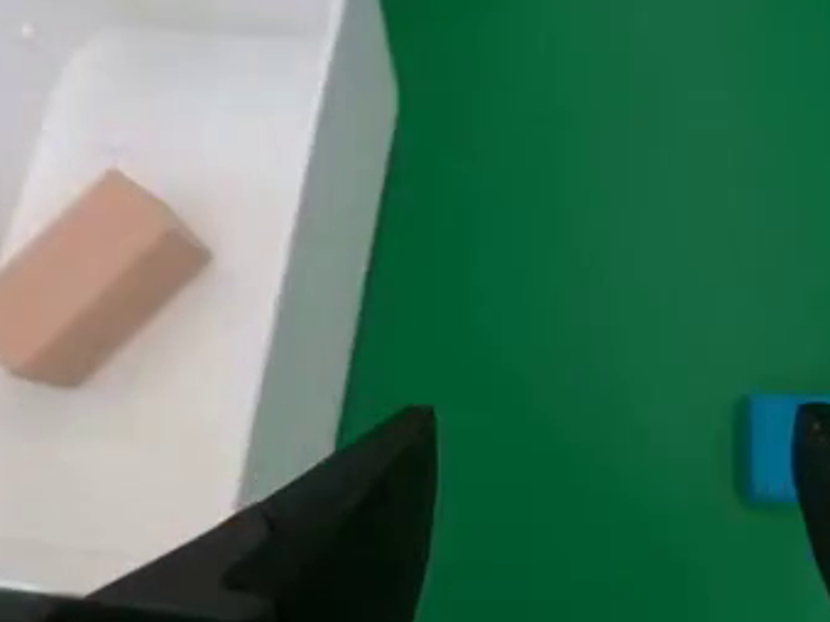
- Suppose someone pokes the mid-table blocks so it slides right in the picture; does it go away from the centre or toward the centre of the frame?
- Away from the centre.
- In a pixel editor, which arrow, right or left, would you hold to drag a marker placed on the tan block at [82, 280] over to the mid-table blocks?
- Right.
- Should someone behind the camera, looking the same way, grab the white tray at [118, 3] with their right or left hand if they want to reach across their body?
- Right.
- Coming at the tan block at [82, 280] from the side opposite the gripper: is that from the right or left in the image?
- Left.
